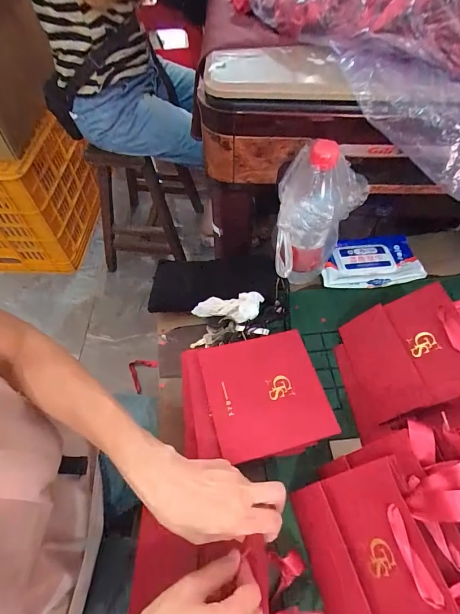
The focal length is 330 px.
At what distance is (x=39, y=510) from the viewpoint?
323 mm

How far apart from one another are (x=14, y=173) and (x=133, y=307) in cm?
48.1

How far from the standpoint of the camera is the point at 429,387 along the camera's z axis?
0.384 metres

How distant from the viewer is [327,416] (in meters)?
0.391

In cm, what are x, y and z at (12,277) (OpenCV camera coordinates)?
(-75.0, -10.2, 114.8)

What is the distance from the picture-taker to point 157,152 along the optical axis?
2.539 feet

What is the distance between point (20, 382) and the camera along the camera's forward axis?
13.22 inches

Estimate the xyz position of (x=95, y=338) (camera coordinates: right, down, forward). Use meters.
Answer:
(-0.421, 0.098, 1.044)

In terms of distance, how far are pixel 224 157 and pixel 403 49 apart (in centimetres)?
22.9

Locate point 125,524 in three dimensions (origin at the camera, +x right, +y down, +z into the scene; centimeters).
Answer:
(-15.6, 32.4, 49.6)

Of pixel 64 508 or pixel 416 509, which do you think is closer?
pixel 416 509

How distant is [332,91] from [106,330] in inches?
35.15

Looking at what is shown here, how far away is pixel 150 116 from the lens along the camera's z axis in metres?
0.770

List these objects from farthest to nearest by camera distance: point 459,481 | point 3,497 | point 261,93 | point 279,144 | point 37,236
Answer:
1. point 37,236
2. point 279,144
3. point 261,93
4. point 3,497
5. point 459,481

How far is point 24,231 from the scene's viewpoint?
3.316 ft

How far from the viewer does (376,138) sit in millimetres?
395

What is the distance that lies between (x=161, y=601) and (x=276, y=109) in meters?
0.489

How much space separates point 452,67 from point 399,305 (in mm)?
267

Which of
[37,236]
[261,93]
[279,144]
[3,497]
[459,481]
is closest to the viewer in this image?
[459,481]

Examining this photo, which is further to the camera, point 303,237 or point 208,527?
point 303,237

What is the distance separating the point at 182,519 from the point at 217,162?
0.406 m

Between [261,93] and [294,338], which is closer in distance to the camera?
[261,93]

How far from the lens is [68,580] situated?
1.196 feet
